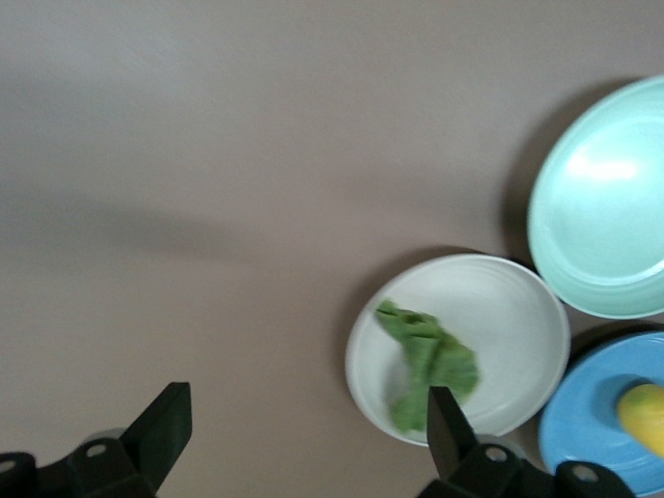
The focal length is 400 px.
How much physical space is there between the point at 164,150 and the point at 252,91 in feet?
0.27

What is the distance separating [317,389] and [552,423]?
0.23 metres

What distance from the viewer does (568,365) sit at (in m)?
0.39

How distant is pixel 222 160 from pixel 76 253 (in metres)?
0.15

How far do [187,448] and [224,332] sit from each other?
5.50 inches

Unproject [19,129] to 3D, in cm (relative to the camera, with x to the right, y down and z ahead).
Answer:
(-24.0, -9.4, 30.2)

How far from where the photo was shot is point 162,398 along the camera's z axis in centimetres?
13.8

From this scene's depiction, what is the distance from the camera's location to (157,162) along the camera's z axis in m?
0.32

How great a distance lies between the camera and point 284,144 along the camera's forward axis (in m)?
0.32

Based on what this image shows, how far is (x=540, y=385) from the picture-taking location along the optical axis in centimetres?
37.6

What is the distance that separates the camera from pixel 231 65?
0.977 feet

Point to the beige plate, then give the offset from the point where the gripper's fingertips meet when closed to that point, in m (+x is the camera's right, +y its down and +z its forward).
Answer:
(520, 311), offset (0.177, -0.010, 0.196)

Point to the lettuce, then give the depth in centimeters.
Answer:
(424,363), 35.9 centimeters

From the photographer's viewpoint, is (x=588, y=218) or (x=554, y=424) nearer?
(x=588, y=218)

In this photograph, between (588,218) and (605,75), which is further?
(588,218)

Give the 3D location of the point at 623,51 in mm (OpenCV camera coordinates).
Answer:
(222, -156, 307)

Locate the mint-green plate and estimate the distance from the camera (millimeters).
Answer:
(602, 208), 338 millimeters

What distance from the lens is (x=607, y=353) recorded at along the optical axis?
372mm

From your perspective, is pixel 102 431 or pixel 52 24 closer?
pixel 52 24

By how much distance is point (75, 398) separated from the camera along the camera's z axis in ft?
1.24
